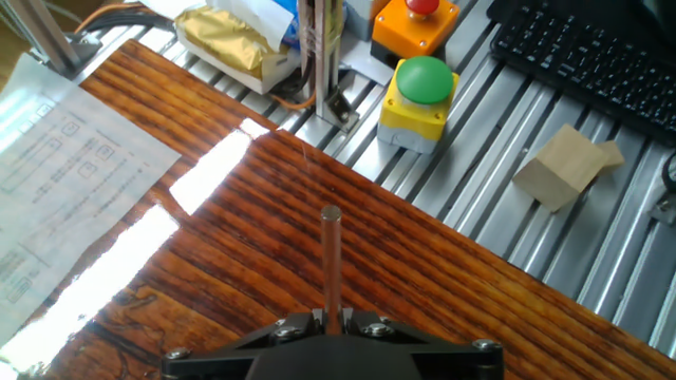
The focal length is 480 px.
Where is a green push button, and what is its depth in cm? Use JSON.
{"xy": [424, 74], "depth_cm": 49.8}
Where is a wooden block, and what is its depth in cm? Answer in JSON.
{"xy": [555, 177], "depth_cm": 49.7}
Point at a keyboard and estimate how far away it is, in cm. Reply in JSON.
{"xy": [595, 67], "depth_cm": 60.1}
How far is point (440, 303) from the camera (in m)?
0.48
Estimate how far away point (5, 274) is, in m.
0.47
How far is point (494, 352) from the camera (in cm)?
12.6
